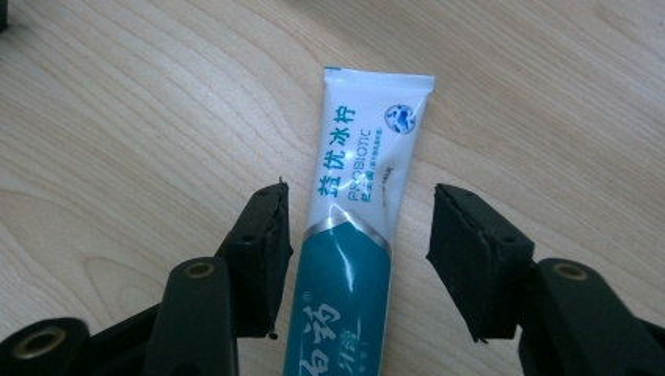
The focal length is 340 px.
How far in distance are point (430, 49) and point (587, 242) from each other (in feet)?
0.350

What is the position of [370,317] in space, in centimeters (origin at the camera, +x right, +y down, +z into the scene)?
(1.3, 4.5, 11.7)

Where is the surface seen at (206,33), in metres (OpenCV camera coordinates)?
(-0.058, -0.071, 0.156)

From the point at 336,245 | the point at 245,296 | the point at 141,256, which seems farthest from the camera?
the point at 141,256

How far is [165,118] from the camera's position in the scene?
149mm

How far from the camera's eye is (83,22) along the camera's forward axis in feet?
0.516

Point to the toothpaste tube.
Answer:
[356, 227]

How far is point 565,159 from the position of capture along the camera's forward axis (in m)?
0.147

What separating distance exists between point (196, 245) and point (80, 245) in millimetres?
49

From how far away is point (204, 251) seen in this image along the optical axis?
14.0 centimetres

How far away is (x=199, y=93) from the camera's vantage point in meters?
0.151

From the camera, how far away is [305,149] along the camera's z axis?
14.8 cm

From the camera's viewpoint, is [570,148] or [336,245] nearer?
[336,245]

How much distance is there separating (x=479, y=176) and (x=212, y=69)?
12.7cm

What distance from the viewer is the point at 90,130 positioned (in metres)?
0.149

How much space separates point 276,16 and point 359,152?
8.1cm

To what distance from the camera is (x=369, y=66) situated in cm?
15.3

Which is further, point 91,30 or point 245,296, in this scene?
point 91,30
